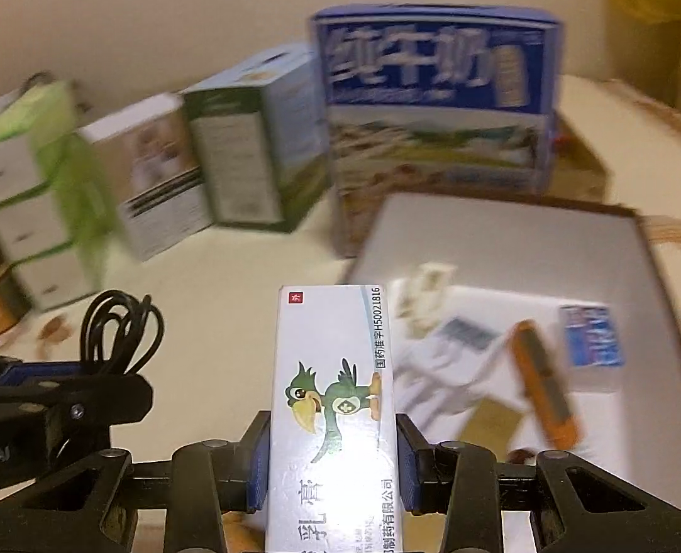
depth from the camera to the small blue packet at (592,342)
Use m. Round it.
0.37 m
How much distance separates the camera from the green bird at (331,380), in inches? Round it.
5 in
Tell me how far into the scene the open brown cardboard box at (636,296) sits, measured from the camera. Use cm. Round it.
36 cm
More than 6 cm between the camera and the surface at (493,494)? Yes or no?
yes
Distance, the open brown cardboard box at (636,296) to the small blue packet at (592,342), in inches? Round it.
2 in
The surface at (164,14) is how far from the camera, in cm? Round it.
102 cm
